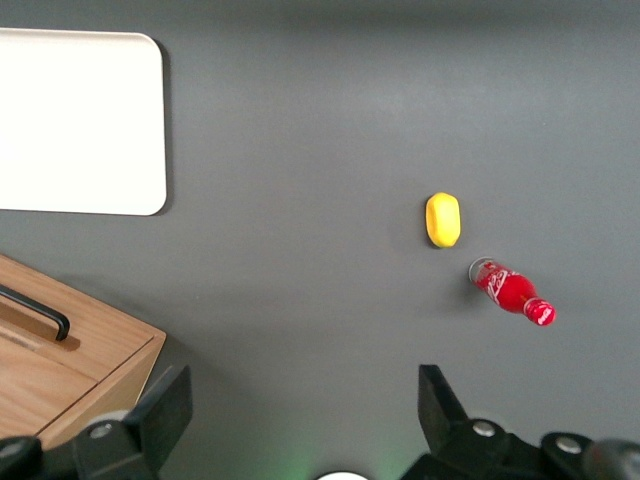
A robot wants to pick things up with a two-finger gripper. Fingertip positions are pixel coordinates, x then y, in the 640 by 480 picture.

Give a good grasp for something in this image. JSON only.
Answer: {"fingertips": [[507, 326], [552, 282]]}

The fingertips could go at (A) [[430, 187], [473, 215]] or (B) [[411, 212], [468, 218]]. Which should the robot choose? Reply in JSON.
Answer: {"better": "B", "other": "slips"}

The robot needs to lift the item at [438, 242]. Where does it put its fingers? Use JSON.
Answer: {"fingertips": [[418, 220], [461, 217]]}

